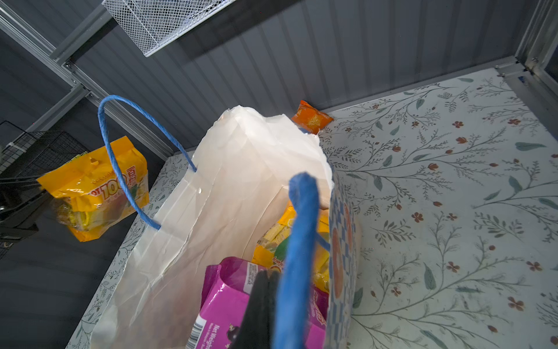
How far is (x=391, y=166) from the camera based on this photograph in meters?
0.414

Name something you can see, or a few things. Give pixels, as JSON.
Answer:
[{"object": "thin blue cord handle", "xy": [298, 242]}]

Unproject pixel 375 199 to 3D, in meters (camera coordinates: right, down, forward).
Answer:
(0.214, 0.055, 0.392)

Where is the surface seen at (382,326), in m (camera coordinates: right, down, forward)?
(0.169, 0.217, 0.290)

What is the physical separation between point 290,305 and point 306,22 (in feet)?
1.790

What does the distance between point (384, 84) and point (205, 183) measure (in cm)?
54.9

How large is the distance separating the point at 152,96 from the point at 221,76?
299 millimetres

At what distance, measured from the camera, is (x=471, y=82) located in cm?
43.3

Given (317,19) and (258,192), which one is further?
(317,19)

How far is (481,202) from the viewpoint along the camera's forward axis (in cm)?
31.5

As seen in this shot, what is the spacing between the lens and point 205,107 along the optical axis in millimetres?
715

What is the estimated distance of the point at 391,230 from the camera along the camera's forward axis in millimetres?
350

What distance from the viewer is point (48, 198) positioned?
28.6cm

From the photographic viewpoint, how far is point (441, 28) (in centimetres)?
43.1

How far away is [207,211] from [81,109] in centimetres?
74.6

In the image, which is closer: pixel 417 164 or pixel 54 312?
pixel 417 164

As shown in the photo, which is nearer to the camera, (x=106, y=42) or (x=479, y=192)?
(x=479, y=192)

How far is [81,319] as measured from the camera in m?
0.590
